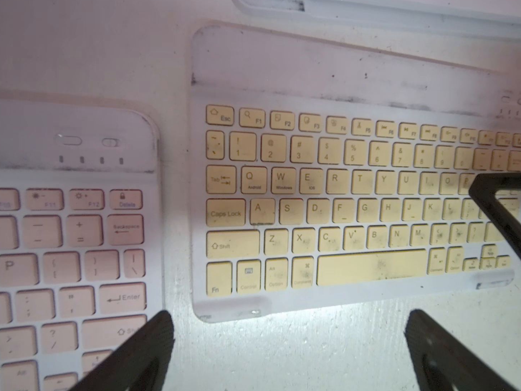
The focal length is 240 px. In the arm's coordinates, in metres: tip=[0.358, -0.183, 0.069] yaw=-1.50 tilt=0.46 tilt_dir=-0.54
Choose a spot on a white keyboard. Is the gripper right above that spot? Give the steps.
White keyboard: pixel (52, 218)
Going straight down, the gripper lands at: (265, 271)
Error right in the image ~ -0.103 m
Error up in the image ~ 0.036 m
Image right, in the arm's axes = (cos(yaw), sin(yaw)) = (cos(-1.50), sin(-1.50)) = (0.071, -0.997)
Image up, in the arm's axes = (-sin(yaw), cos(yaw)) = (0.997, 0.071)
Move = error right * image right + error up * image up = -0.103 * (0.071, -0.997) + 0.036 * (0.997, 0.071) = (0.029, 0.105) m
New position = tip + move = (0.358, -0.183) + (0.029, 0.105) = (0.387, -0.078) m
Distance to move = sqrt(0.029**2 + 0.105**2) = 0.109 m
Lined up (within 0.02 m)? 0.109 >= 0.02, so no
